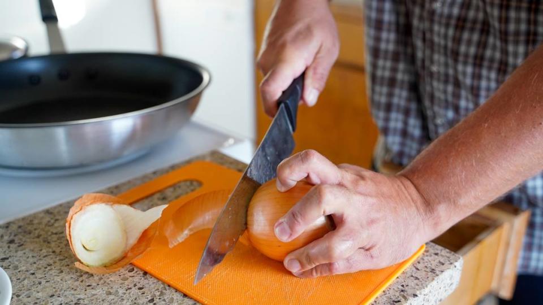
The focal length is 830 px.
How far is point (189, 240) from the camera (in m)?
0.90
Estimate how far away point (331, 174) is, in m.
0.82
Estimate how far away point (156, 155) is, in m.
1.14
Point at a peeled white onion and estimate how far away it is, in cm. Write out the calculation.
Position in the image: (108, 231)
Edge pixels: (72, 245), (164, 207)
Apparent span = sqrt((164 - 72)^2 + (245 - 207)^2) = 100 px
Real span: about 10.5 cm
Depth = focal length * real span / apparent span = 830 * 10.5 / 100 = 87.2 cm
